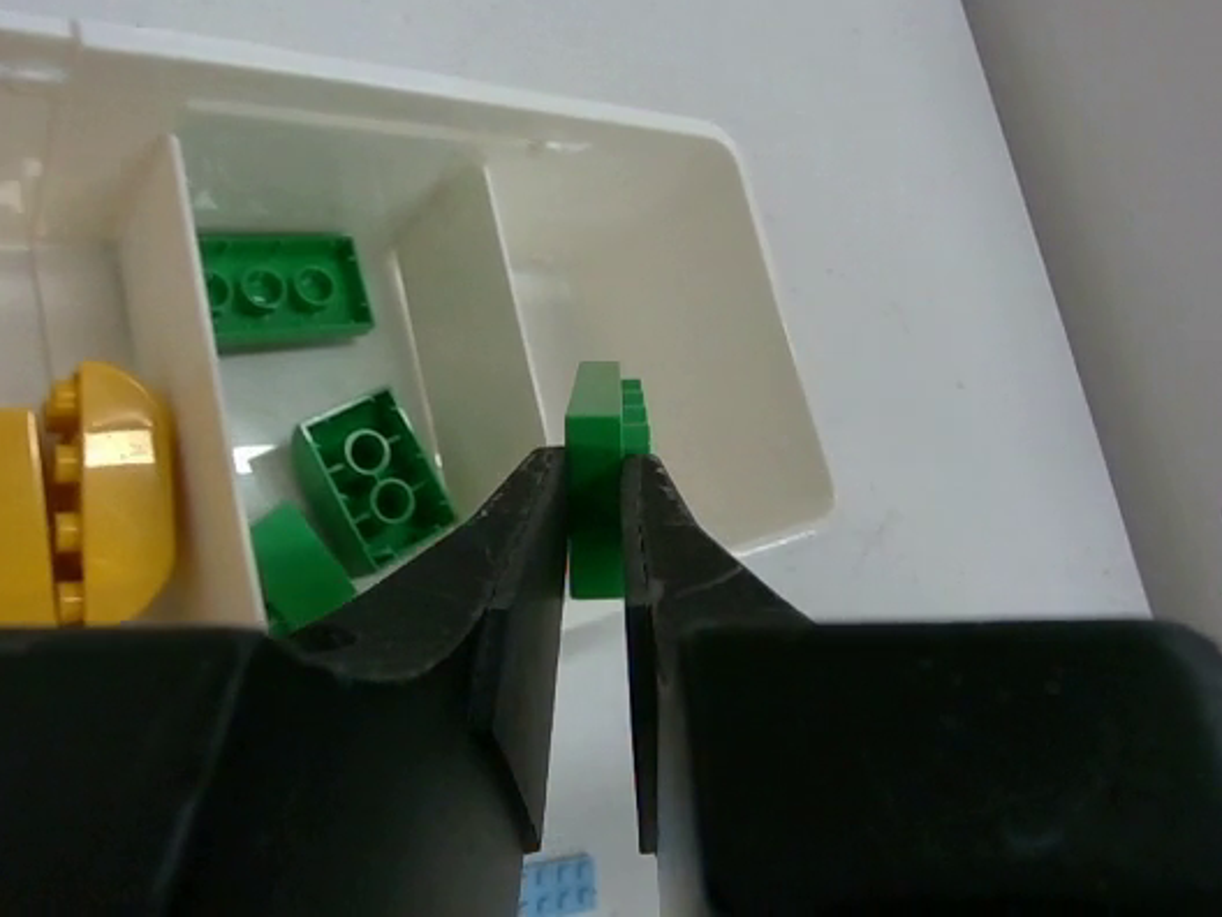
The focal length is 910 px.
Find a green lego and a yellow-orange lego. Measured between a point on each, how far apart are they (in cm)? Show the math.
Green lego: at (281, 290), depth ≈ 27.1 cm
Yellow-orange lego: at (112, 464), depth ≈ 20.8 cm
Difference across the image ≈ 4.8 cm
Depth difference = 27.1 - 20.8 = 6.3 cm
Straight-line distance = √(difference across the image² + depth difference²) = √(4.8² + 6.3²) = 7.9 cm
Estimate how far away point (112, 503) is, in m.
0.206
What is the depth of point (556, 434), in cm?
33.6
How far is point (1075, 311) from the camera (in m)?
0.700
